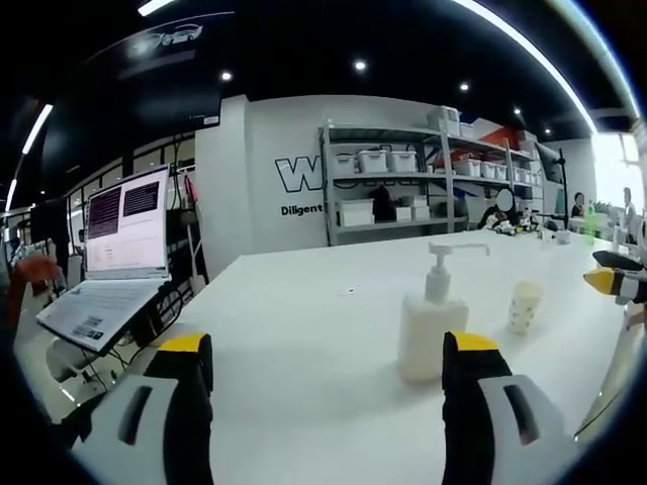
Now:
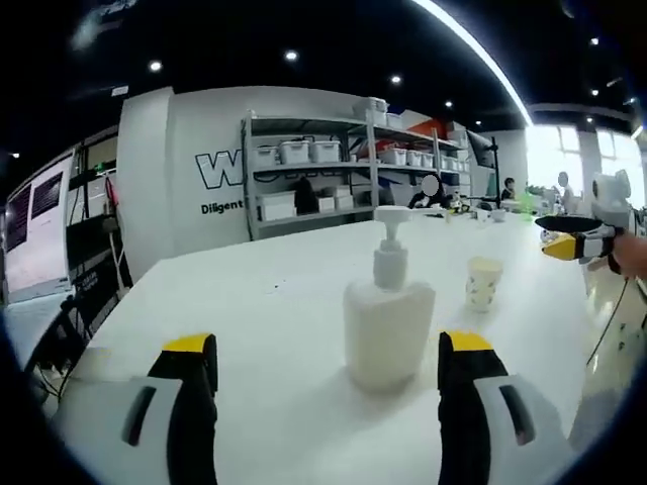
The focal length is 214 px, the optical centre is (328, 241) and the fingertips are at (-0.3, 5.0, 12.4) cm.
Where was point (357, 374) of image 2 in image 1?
[403, 367]
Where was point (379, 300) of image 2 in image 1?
[426, 310]
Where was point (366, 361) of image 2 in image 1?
[411, 357]
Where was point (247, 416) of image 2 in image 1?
[305, 389]
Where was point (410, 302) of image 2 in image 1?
[450, 315]
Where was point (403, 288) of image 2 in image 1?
[445, 303]
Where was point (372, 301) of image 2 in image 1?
[421, 311]
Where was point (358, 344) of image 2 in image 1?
[407, 341]
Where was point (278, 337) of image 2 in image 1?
[345, 332]
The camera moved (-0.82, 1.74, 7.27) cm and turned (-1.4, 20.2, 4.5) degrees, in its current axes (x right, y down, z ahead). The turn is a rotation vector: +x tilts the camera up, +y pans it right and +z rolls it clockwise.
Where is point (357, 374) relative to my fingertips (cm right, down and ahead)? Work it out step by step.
Match in image 1: (403, 367)
Lens distortion: too large to triangulate
Estimated depth ≈ 19.3 cm
Right of the camera ≈ 3.1 cm
Down from the camera ≈ 14.0 cm
From the fingertips = (right, down, depth) − fingertips = (3.1, 14.0, 19.3) − (-0.3, 5.0, 12.4) = (3.4, 9.0, 6.9) cm
Would closing now pinch that exact spot? no
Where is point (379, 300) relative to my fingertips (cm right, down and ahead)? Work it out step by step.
Match in image 1: (426, 310)
Lens distortion: too large to triangulate
Estimated depth ≈ 16.7 cm
Right of the camera ≈ 4.2 cm
Down from the camera ≈ 4.8 cm
From the fingertips = (right, down, depth) − fingertips = (4.2, 4.8, 16.7) − (-0.3, 5.0, 12.4) = (4.5, -0.2, 4.3) cm
Would closing now pinch that exact spot? no
